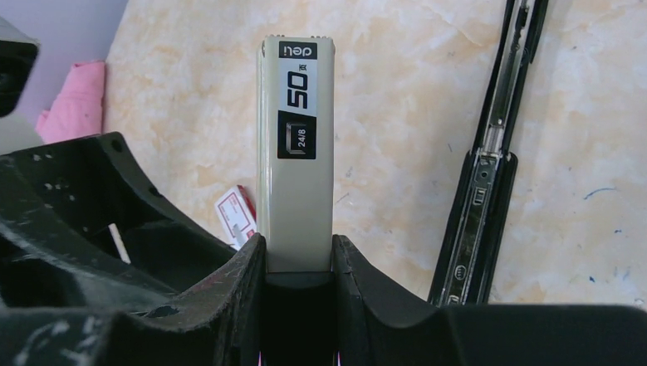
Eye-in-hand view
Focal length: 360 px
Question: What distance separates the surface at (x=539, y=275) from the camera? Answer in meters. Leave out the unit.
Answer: 0.25

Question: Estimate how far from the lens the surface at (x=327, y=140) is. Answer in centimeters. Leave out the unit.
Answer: 12

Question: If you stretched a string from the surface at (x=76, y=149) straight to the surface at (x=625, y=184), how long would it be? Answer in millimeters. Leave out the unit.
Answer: 334

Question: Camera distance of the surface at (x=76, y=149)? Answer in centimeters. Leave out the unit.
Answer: 18

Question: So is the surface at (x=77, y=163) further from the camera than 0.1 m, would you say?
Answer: yes

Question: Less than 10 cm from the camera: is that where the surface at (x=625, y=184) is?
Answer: no

